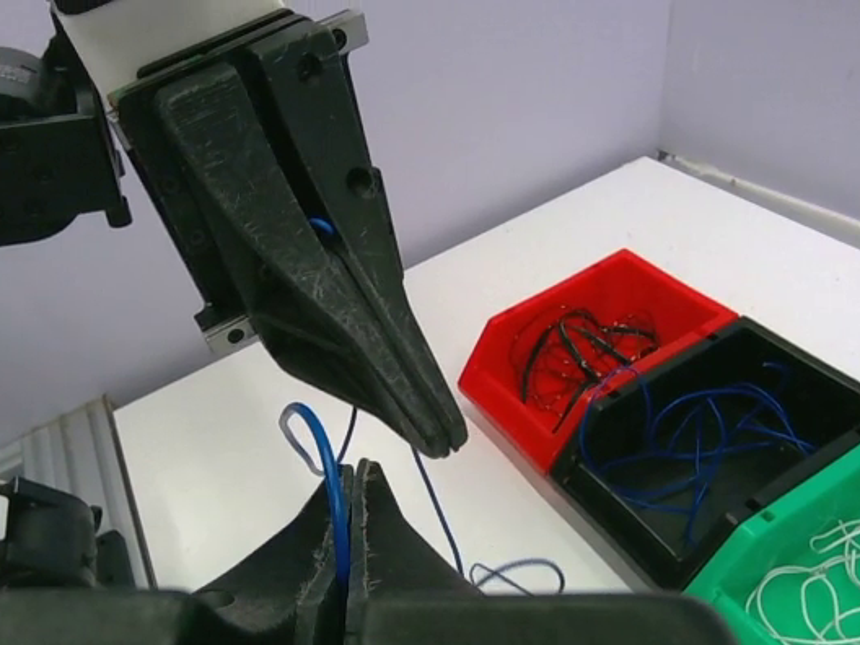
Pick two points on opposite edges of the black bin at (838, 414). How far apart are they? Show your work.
Physical size: about 18.1 cm
Edge pixels: (600, 526), (813, 357)
Size in pixels = sqrt((813 - 600)^2 + (526 - 357)^2) = 272 px
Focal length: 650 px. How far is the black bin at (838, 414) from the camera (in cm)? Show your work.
Depth = focal length * physical size / size in pixels = 650 * 18.1 / 272 = 43.3 cm
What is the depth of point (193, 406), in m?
0.64
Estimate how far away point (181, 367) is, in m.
0.70
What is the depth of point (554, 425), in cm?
51.9
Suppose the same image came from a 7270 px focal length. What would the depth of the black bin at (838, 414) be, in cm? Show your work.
Depth = focal length * physical size / size in pixels = 7270 * 18.1 / 272 = 483.8 cm
